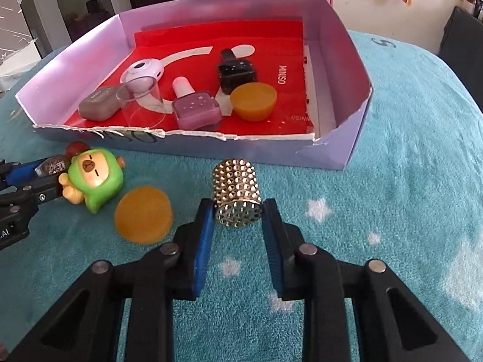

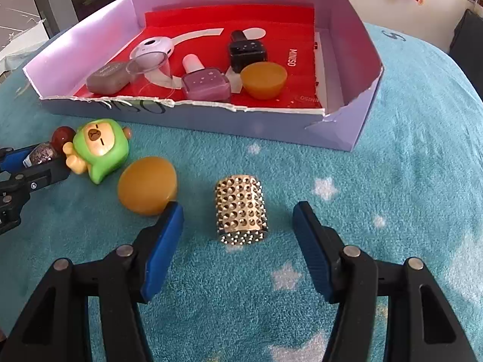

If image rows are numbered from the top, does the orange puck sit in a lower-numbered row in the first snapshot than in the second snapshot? no
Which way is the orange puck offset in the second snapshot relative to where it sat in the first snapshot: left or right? right
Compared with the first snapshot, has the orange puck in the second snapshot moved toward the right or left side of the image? right
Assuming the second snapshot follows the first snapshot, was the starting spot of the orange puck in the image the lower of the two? yes
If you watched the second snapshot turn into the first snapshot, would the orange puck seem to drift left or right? left
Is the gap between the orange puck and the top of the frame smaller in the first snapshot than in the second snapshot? no
